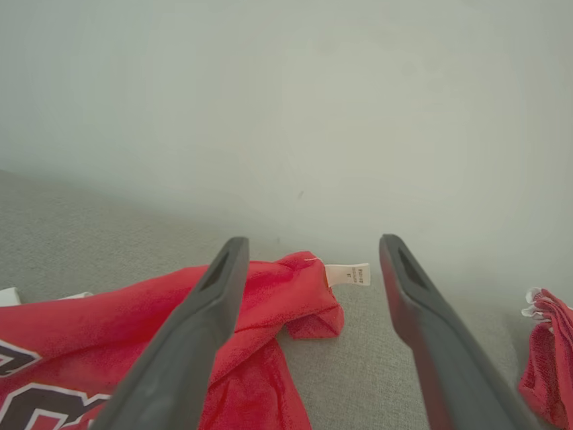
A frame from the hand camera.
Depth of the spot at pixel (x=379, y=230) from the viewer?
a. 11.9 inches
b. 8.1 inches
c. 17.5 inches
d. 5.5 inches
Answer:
c.
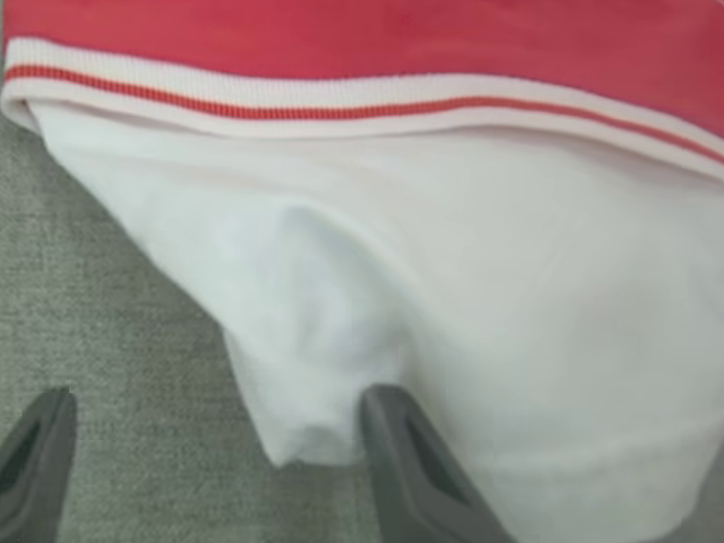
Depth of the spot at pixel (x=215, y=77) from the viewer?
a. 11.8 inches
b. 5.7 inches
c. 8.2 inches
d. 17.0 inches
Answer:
b.
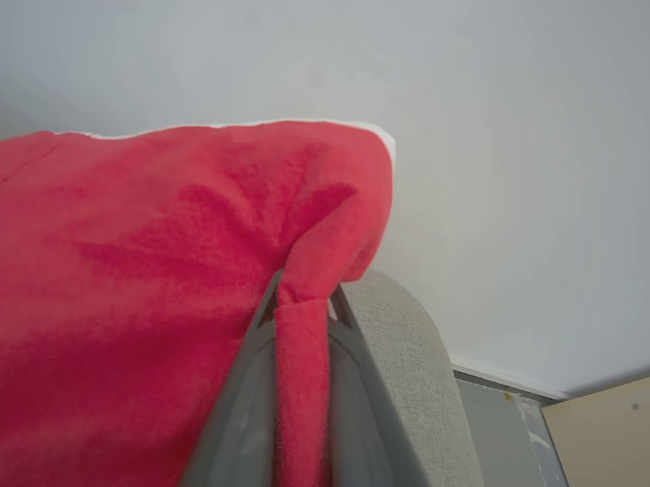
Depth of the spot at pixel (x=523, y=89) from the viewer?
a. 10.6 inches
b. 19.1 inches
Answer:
a.
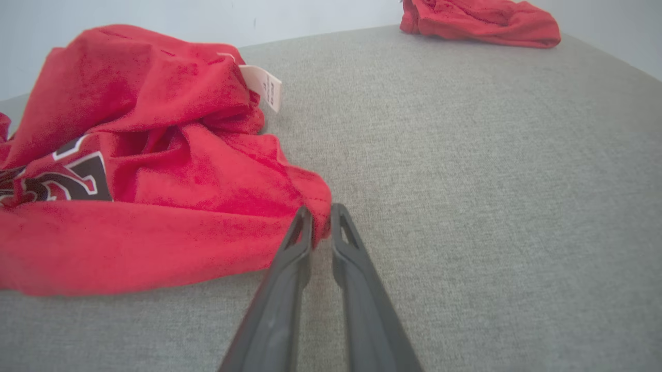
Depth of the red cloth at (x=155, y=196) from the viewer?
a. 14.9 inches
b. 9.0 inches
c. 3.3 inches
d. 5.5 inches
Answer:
d.
